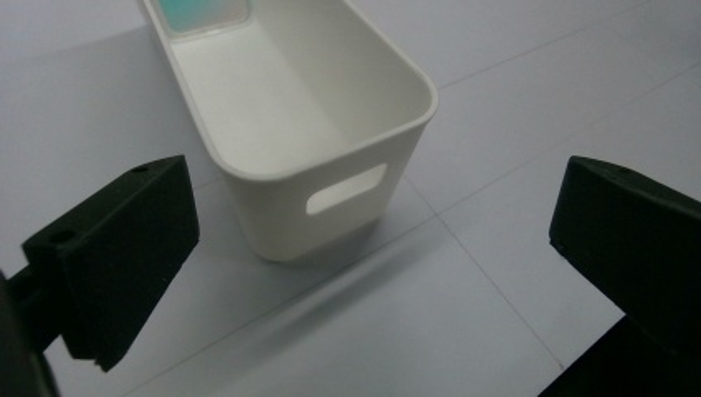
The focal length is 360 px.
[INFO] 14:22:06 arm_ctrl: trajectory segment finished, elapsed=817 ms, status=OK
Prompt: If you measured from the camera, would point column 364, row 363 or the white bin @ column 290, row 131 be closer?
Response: Point column 364, row 363.

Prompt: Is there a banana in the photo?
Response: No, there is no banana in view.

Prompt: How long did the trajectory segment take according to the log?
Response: 817 ms

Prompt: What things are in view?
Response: A white bin, a teal item inside it, and two dark gripper jaws

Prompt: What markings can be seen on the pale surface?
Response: Thin, straight dark lines

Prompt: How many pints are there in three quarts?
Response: 6 pints

